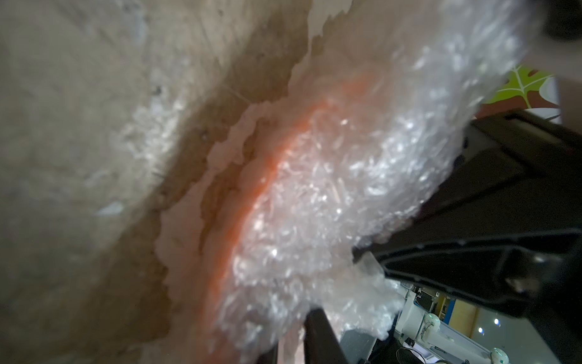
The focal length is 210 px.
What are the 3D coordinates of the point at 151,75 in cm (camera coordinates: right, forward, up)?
(-2.8, 4.3, 2.0)

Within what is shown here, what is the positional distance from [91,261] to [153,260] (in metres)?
0.01

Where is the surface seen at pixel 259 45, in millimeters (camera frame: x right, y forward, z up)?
(-9, 58, 35)

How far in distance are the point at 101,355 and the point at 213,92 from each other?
0.214 feet

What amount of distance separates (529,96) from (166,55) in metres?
0.69

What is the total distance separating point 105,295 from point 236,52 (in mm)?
62

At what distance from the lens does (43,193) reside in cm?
3.7

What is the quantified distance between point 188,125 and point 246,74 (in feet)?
0.07

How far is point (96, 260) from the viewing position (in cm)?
4.5

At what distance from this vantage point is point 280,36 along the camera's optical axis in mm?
61

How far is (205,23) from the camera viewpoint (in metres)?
0.05

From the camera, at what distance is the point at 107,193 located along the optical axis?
0.04m

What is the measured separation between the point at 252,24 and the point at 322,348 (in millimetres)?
87

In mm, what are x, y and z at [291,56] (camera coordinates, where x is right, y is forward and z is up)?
(0, 65, 36)

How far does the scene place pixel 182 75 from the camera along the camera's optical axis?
0.155ft

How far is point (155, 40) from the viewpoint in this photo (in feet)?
0.14

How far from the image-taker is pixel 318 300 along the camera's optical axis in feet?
0.27

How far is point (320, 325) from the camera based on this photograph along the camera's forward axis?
0.237 ft
